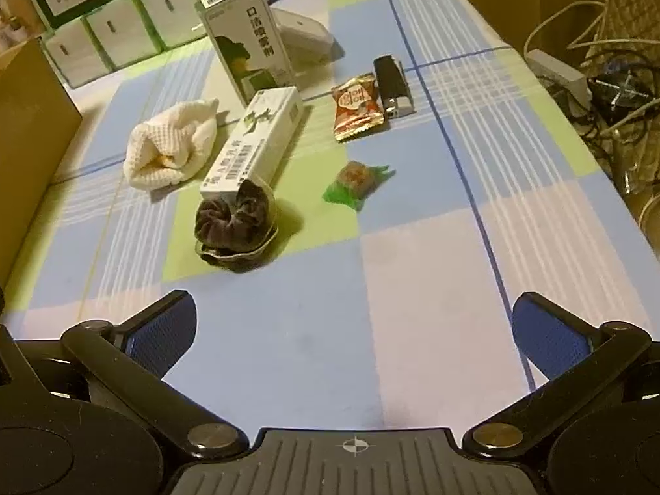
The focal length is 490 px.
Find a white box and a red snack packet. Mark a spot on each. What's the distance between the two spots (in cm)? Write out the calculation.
White box: at (256, 147), depth: about 37.1 cm
Red snack packet: at (357, 112), depth: about 39.3 cm
Offset in the image plane: about 8.3 cm
Depth offset = 39.3 - 37.1 = 2.2 cm
Distance = sqrt(offset in the image plane^2 + depth offset^2) = sqrt(8.3^2 + 2.2^2) = 8.6 cm
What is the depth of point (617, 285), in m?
0.239
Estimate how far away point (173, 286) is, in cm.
32.5
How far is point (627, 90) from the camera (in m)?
0.769
